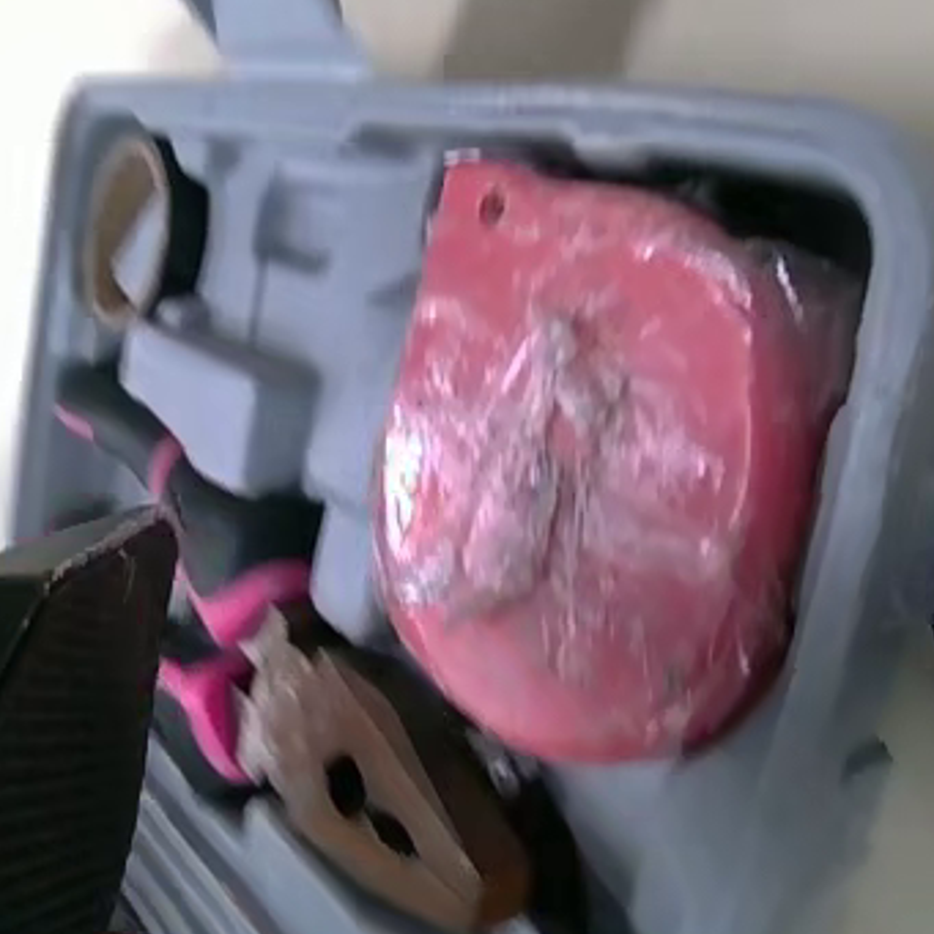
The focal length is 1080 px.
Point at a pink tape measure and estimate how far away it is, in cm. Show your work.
Position in the image: (592, 480)
Opposite edges: (537, 757), (661, 195)
Size in pixels = sqrt((661 - 537)^2 + (757 - 195)^2) = 576 px
Real size ≈ 5.2 cm
Depth = focal length * real size / size in pixels = 1080 * 5.2 / 576 = 9.8 cm
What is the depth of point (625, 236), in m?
0.092
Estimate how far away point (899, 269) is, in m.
0.074
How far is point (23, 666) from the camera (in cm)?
6.7
